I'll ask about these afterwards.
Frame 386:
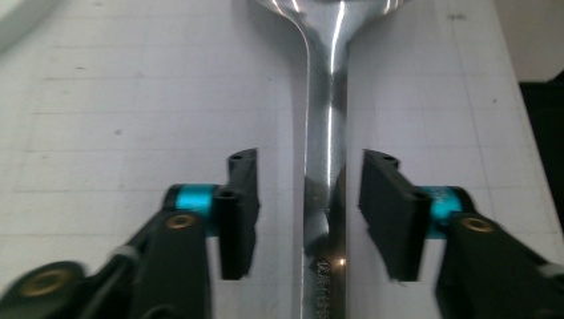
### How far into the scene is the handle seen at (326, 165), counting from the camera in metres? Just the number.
0.103

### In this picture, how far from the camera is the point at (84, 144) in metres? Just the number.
0.138

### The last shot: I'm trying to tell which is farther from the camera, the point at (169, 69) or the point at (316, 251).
point at (169, 69)

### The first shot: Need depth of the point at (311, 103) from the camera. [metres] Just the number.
0.114

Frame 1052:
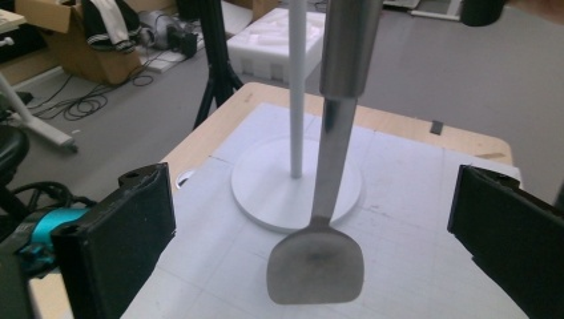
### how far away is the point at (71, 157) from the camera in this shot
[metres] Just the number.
1.465

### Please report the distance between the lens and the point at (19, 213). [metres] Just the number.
1.014

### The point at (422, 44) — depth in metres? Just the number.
2.390

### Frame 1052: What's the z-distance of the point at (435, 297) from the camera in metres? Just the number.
0.338

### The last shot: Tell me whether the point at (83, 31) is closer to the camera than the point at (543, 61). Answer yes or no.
Yes

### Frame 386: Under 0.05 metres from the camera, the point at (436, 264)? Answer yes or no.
No

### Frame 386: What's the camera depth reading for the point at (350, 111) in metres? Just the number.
0.142

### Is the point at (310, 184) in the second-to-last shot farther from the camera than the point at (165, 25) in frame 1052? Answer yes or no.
No

